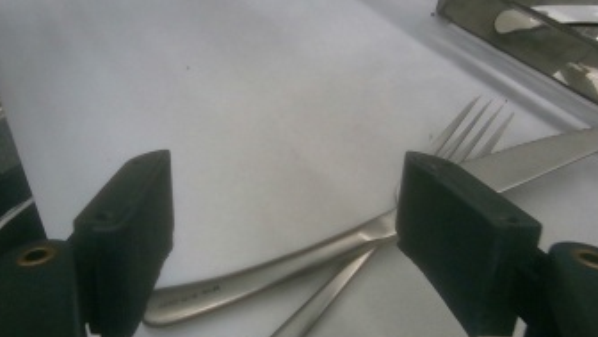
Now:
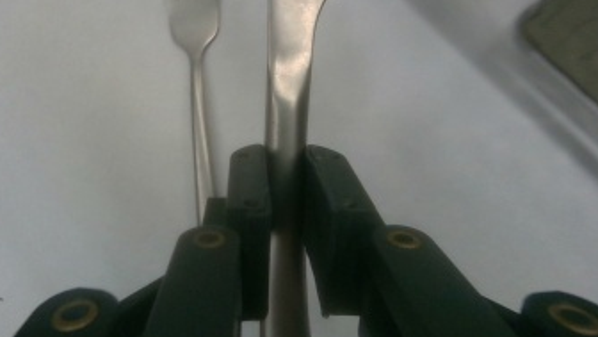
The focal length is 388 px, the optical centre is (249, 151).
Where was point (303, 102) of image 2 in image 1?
moved
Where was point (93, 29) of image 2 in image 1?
[322, 207]
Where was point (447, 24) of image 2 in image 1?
out of view
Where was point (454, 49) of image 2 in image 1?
out of view
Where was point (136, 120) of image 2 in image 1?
[378, 308]
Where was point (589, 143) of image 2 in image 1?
out of view
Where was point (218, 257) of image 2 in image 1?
on the gripper
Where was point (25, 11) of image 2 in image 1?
[251, 185]
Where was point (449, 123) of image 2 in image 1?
out of view
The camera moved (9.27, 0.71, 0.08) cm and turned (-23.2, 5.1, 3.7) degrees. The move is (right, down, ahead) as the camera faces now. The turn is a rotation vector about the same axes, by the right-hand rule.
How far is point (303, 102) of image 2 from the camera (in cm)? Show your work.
Match in image 1: it moved, so can't triangulate
Depth: about 9.1 cm
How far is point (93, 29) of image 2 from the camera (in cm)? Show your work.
Match in image 1: (322, 207)
Lens distortion: small
Without the rotation = (322, 207) rotated by (23.2, -5.1, -3.7) degrees = (286, 44)
Parallax in x = 286 - 93 = 193 px
Pixels from centre = 286 - 249 = 37 px
Depth = (focal length * move right - pixels from centre * move ahead) / parallax = (388 * 9.27 - 37 * 0.08) / 193 = (3596.76 - 2.96) / 193 = 3593.8 / 193 = 18.6 cm
